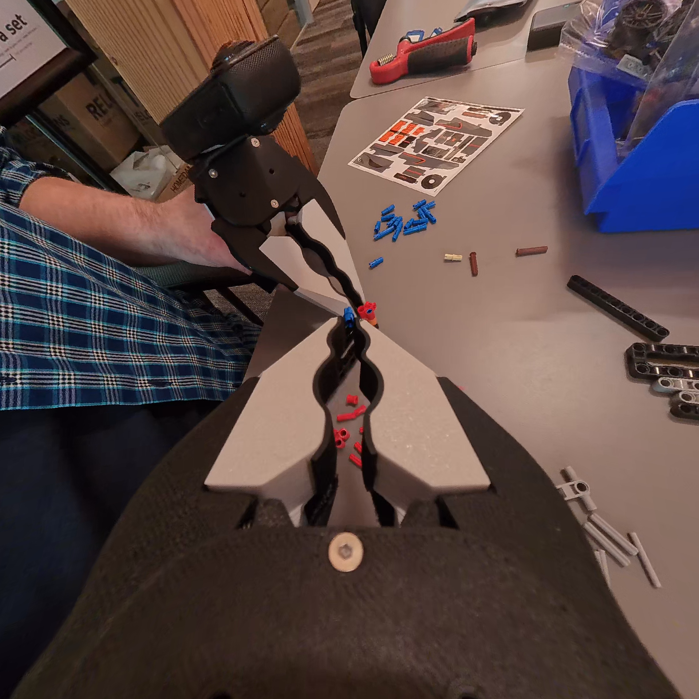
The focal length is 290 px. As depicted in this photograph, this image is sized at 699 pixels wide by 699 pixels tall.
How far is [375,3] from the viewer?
2.287 ft

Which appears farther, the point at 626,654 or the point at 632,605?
the point at 632,605

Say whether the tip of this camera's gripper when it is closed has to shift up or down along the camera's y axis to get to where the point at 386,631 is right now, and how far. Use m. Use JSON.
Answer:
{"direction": "down", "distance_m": 0.054}

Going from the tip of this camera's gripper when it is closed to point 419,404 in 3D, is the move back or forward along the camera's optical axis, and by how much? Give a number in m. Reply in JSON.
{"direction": "back", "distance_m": 0.068}

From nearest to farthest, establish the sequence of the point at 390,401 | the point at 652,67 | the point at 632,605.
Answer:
the point at 390,401 < the point at 632,605 < the point at 652,67

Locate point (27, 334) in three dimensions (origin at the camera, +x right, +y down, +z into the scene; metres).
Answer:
(-0.187, -0.009, 0.170)

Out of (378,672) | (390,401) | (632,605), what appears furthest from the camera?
(632,605)

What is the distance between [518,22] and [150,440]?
0.74 m

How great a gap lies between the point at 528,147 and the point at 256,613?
1.433ft

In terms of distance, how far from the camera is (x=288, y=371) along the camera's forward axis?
9.7cm

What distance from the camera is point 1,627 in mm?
146

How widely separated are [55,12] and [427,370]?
27.65 inches

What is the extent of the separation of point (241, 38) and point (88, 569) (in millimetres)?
642

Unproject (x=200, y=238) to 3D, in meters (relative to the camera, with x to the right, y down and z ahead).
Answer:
(-0.125, -0.093, 0.246)

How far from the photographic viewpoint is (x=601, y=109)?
9.69 inches

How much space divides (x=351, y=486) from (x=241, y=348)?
204 millimetres

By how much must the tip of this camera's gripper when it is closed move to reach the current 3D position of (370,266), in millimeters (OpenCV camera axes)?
(21, -72, 156)

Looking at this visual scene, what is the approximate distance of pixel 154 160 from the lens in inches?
75.85

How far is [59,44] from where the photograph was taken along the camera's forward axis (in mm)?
419

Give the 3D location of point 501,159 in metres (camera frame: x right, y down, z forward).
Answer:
(0.169, -0.211, 0.326)

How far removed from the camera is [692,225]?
0.23 metres

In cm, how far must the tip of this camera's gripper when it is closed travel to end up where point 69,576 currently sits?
21.3

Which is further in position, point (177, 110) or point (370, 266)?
point (370, 266)

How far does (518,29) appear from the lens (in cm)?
44.1

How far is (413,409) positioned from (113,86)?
335.1cm

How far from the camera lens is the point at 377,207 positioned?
0.35 m

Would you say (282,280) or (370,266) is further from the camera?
(370,266)
